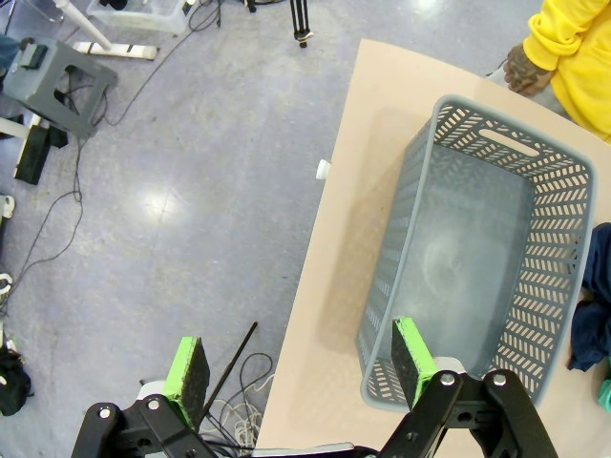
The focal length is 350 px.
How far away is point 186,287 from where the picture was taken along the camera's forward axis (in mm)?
1303

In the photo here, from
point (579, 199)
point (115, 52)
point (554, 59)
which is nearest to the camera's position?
point (579, 199)

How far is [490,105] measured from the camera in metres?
0.42

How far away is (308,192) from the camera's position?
1.30 m

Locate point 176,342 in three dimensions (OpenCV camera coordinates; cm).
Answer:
(-52.0, 44.7, 130.1)

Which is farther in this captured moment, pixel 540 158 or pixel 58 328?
pixel 58 328

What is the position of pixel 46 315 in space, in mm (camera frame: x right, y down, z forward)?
(-1250, 402, 1316)

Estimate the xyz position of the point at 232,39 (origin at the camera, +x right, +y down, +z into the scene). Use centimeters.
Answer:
(-30.6, -83.0, 130.7)

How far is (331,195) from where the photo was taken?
1.369ft

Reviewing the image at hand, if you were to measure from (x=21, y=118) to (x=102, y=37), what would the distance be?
0.69 m

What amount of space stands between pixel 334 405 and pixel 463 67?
1.47m

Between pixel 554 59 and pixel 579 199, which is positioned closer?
pixel 579 199

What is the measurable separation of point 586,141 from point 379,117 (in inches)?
14.39

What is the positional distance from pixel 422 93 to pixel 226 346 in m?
1.19

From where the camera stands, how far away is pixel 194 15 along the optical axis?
131.2cm

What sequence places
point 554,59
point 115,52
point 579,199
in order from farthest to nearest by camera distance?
point 115,52
point 554,59
point 579,199

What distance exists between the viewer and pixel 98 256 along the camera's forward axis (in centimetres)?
131.1

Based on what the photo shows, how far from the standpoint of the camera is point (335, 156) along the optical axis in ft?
1.37

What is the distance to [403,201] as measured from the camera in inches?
13.85

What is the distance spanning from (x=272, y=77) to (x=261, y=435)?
1268 mm

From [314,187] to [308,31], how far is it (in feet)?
2.05

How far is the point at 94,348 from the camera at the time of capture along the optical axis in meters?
1.31
